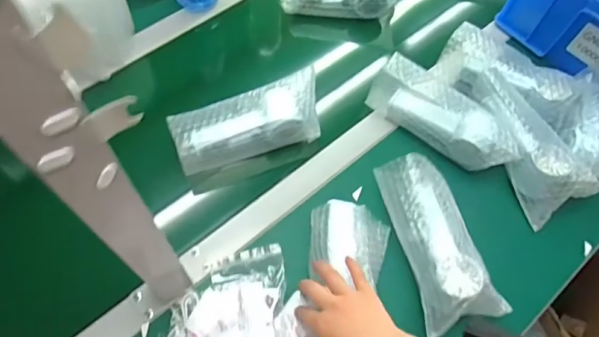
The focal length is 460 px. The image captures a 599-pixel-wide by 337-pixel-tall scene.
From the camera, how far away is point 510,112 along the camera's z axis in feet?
2.002

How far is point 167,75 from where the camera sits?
2.654 ft

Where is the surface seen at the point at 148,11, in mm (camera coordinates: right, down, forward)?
(-259, -270, 789)

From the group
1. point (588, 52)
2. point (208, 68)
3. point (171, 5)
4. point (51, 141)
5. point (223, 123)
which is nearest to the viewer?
point (51, 141)

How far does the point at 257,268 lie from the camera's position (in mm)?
557

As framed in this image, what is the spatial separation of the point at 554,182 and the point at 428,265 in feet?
0.666

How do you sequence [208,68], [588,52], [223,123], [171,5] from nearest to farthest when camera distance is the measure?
[223,123], [588,52], [171,5], [208,68]

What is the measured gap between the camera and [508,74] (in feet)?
2.166

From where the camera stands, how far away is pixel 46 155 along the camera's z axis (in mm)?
238

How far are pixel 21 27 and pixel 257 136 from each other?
0.455 metres

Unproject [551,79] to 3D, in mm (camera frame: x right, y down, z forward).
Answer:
(355, -126, 659)

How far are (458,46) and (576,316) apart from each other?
0.646 m

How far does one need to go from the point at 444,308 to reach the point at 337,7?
1.624 feet

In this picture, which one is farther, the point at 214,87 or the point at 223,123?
the point at 214,87

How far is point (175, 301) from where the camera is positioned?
0.557m

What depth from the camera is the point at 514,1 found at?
73.6 cm

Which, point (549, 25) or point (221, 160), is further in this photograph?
point (549, 25)

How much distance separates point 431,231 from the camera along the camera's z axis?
56.7 centimetres

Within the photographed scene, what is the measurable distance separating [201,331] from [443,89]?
427mm

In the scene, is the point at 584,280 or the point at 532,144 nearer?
the point at 532,144

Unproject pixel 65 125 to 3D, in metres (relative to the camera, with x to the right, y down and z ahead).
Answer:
(-0.117, -0.022, 0.229)

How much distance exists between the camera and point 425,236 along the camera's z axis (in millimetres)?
557

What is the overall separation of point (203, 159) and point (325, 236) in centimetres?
19.3
